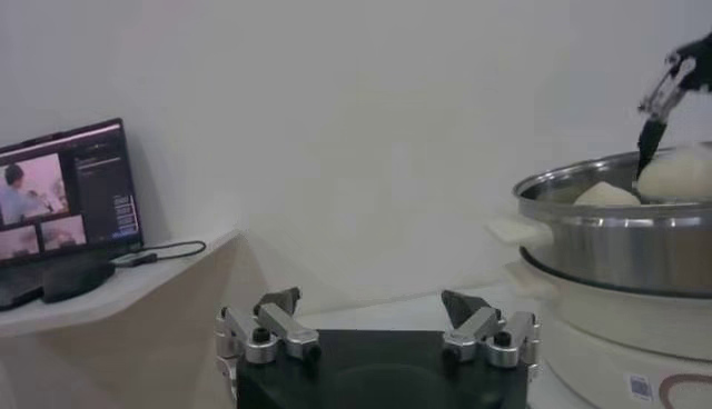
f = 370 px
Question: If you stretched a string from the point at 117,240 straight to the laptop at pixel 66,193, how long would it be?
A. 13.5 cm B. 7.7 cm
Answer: A

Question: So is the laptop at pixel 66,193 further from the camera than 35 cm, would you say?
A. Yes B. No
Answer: A

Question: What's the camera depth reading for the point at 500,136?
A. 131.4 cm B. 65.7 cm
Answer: B

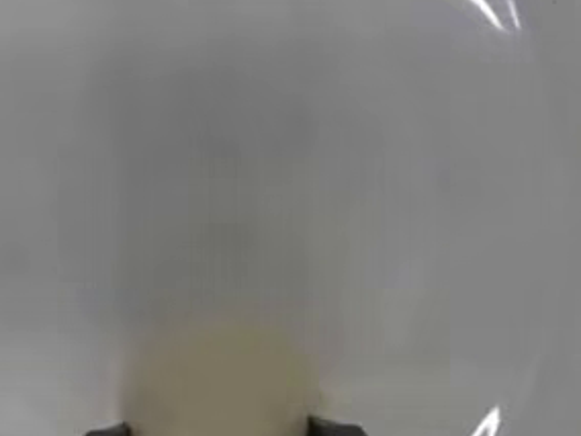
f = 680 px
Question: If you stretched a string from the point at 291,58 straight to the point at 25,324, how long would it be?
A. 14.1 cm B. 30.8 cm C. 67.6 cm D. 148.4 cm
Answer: A

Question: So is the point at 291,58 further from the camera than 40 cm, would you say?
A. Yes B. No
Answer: B

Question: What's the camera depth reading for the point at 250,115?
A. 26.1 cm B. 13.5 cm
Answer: A

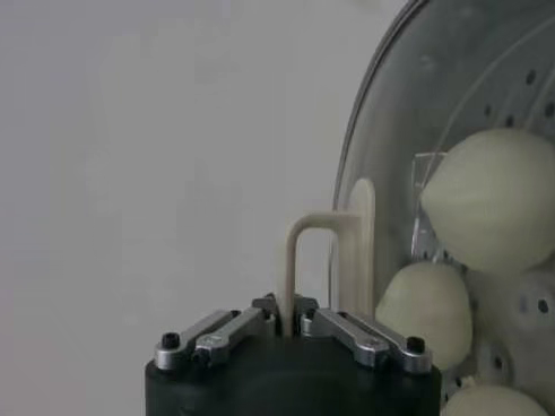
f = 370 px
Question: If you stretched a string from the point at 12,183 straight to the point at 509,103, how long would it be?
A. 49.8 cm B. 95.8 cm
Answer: A

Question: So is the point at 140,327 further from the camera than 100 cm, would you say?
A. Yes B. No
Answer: B

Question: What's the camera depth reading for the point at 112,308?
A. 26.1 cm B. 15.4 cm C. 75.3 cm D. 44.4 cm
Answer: D

